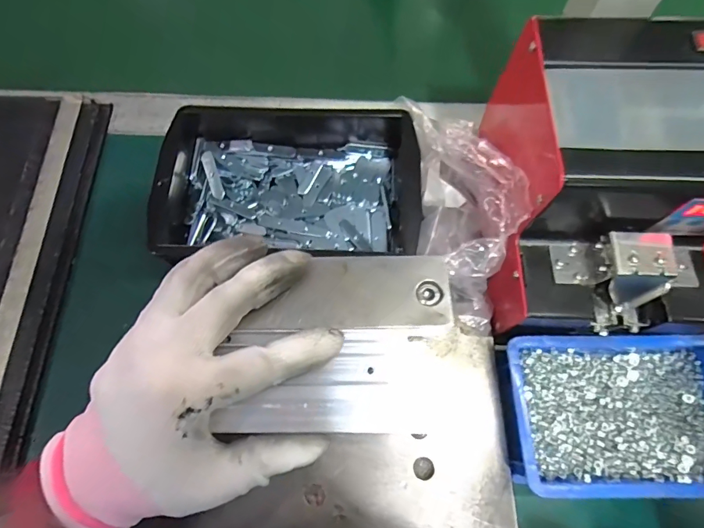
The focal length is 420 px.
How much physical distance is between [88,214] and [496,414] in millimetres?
386

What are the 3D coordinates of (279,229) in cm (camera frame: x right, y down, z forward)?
(-6.4, -3.0, 36.7)

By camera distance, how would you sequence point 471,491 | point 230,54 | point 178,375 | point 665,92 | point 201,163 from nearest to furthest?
1. point 178,375
2. point 665,92
3. point 471,491
4. point 201,163
5. point 230,54

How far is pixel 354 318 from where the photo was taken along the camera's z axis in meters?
0.222

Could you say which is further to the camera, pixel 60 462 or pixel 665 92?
pixel 665 92

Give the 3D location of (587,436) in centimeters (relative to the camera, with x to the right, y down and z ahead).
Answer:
(15.8, 11.6, 29.2)

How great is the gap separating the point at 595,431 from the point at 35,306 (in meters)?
0.438

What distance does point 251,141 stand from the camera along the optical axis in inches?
14.76

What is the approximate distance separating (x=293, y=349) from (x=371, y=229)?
179mm

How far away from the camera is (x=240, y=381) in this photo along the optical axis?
18.7 centimetres

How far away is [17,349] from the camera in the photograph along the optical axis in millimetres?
329

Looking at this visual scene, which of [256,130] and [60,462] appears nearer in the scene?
[60,462]

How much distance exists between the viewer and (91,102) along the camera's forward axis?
412 millimetres

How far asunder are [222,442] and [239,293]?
7.1cm

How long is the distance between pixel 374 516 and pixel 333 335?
151mm

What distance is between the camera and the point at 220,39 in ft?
4.095

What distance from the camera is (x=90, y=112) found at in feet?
1.329

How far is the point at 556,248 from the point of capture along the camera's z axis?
0.288m

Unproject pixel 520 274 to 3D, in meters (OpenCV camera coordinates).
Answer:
(0.109, 0.007, 0.282)

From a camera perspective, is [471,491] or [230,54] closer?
[471,491]

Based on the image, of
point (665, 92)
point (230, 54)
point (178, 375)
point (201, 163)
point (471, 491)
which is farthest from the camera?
point (230, 54)

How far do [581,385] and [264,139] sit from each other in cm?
32.3

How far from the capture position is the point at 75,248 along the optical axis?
36.6cm
